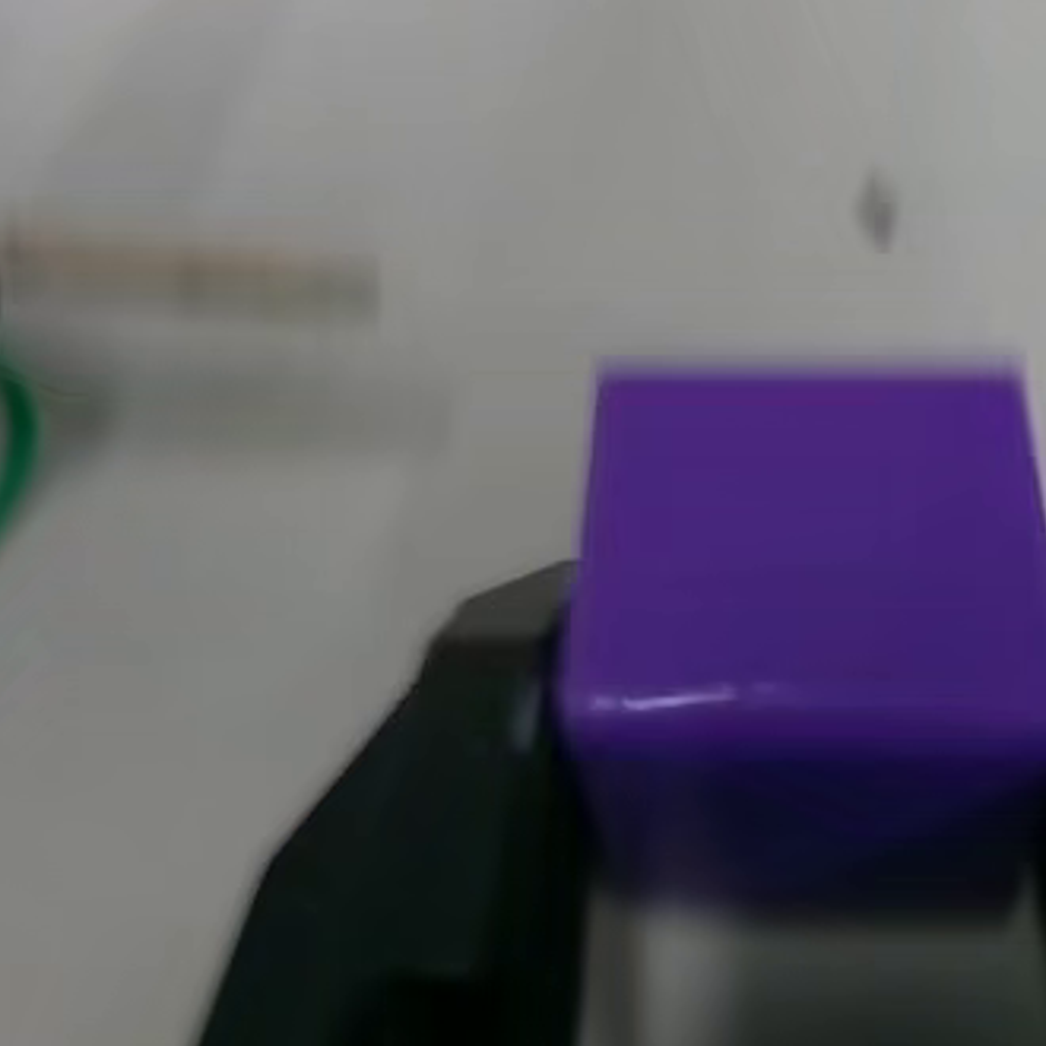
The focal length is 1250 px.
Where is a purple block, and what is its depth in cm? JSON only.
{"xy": [822, 584], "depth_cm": 7.6}
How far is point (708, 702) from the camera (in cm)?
7.2
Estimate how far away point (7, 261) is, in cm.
11.1
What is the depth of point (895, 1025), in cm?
8.3
